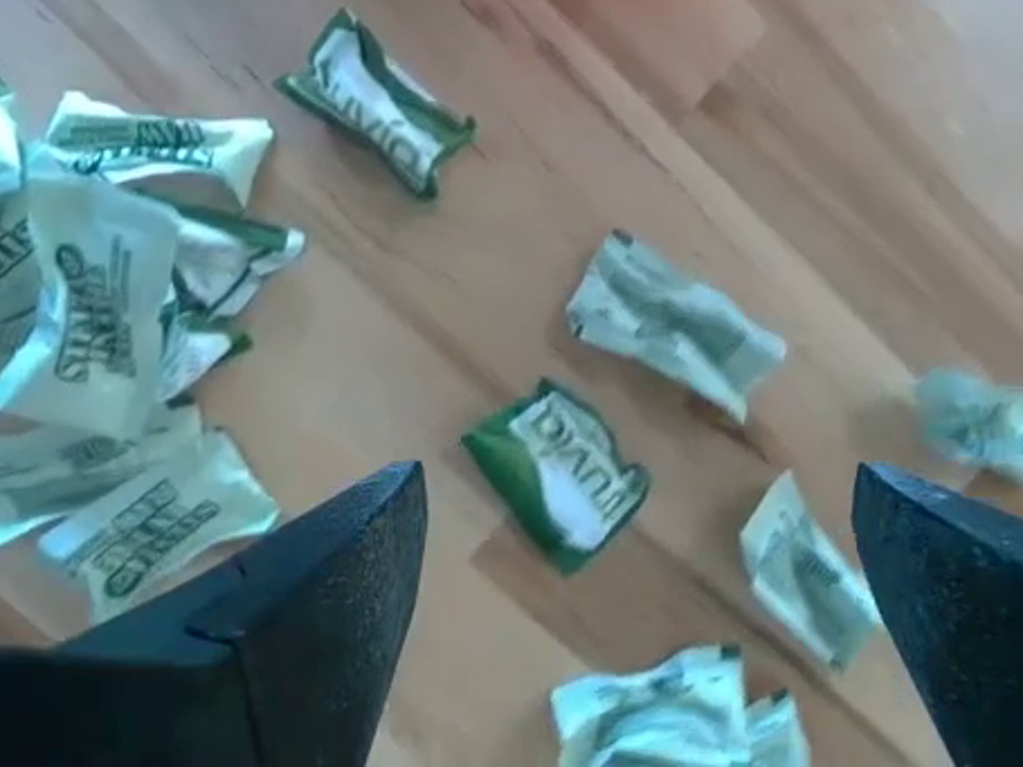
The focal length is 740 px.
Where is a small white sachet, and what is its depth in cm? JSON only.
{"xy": [810, 588], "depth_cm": 21.7}
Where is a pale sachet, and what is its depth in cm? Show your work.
Pixel: (650, 316)
Endpoints: (586, 274), (756, 383)
Apparent span = √((756 − 586)² + (383 − 274)²) = 202 px
True span ≈ 5.9 cm
Distance = focal length × true span ÷ apparent span = 740 × 5.9 ÷ 202 = 21.6 cm
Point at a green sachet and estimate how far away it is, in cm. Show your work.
Pixel: (540, 448)
Endpoints: (507, 408), (613, 533)
Apparent span = √((613 − 507)² + (533 − 408)²) = 164 px
True span ≈ 4.8 cm
Distance = focal length × true span ÷ apparent span = 740 × 4.8 ÷ 164 = 21.7 cm
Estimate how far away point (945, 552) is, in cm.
8.4
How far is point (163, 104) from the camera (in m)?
0.195
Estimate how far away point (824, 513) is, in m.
0.223
